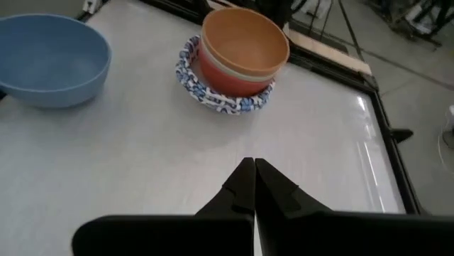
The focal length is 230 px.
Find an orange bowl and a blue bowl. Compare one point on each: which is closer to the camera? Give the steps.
Orange bowl: pixel (245, 40), depth: about 43.0 cm
Blue bowl: pixel (55, 53), depth: about 36.0 cm
Compare the depths: 36.0 < 43.0
Closer: blue bowl
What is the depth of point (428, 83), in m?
2.871
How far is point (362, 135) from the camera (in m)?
0.561
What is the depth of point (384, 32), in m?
3.386
